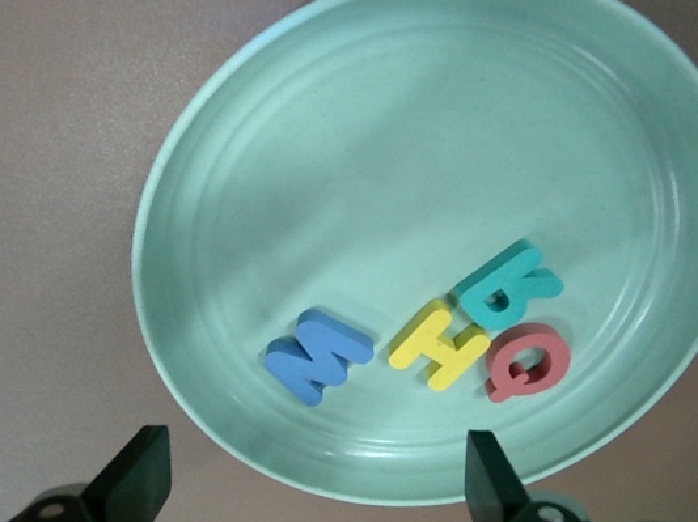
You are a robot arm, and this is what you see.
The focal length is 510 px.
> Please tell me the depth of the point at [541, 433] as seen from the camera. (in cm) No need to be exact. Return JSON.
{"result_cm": 21}
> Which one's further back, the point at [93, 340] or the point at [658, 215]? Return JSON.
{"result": "point at [93, 340]"}
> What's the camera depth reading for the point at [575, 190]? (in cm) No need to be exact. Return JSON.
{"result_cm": 18}
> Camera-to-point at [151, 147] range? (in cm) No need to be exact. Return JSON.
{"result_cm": 17}
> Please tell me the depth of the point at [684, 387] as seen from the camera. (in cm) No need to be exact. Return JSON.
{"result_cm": 23}
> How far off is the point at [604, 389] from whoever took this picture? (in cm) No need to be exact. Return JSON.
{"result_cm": 20}
